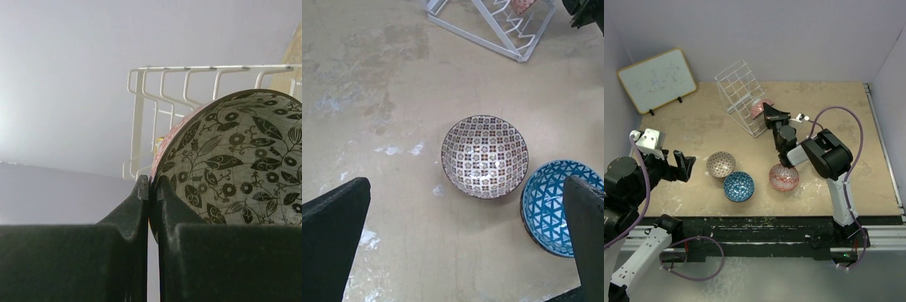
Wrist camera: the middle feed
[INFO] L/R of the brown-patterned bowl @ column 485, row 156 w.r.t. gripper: right
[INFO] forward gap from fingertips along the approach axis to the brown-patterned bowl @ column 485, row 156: 21 cm
